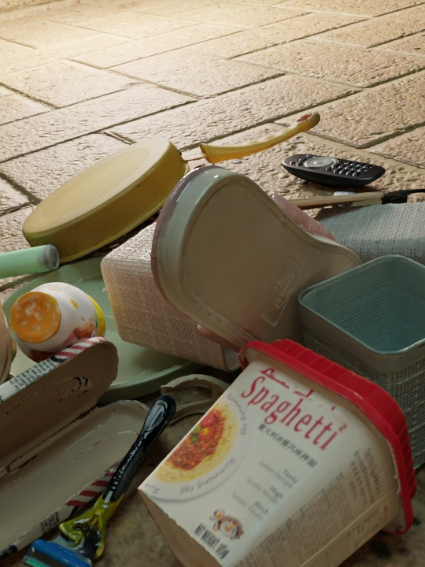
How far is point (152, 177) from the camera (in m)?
0.764
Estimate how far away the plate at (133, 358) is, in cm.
65.0
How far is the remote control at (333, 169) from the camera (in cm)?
88.1
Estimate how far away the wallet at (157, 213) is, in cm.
88.2
